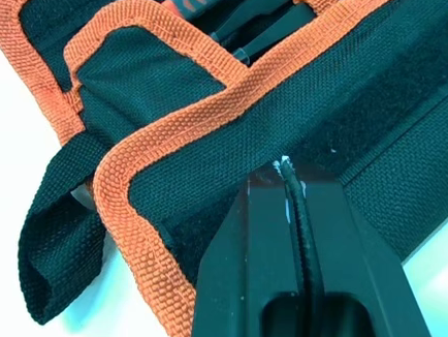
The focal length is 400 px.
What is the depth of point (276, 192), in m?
0.08
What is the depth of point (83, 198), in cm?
11.1
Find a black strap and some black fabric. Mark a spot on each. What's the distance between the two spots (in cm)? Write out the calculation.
Black strap: at (61, 243), depth ~ 10.8 cm
Black fabric: at (357, 101), depth ~ 10.9 cm
Difference across the image ~ 8.9 cm
Depth difference = 10.9 - 10.8 = 0.1 cm
Straight-line distance = sqrt(difference across the image**2 + depth difference**2) = sqrt(8.9**2 + 0.1**2) = 8.9 cm
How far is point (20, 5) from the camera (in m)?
0.13
